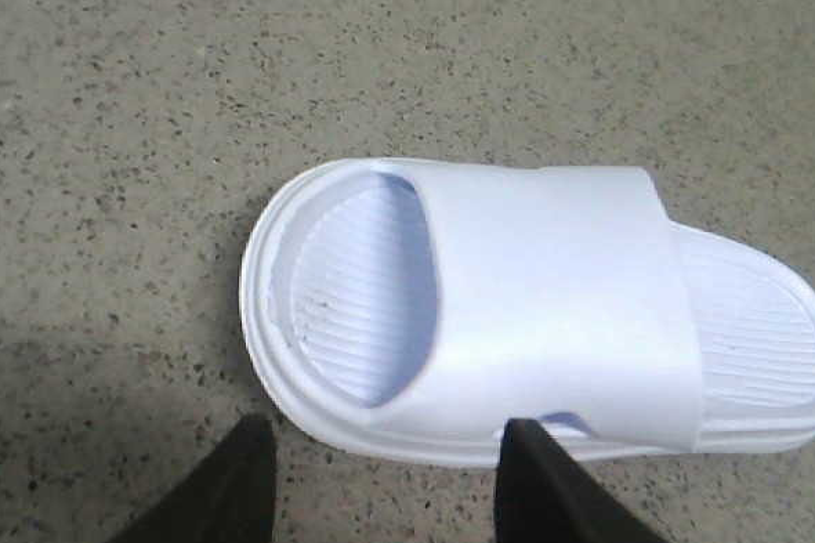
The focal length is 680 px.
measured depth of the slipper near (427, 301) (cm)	19
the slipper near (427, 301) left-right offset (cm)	right: 1
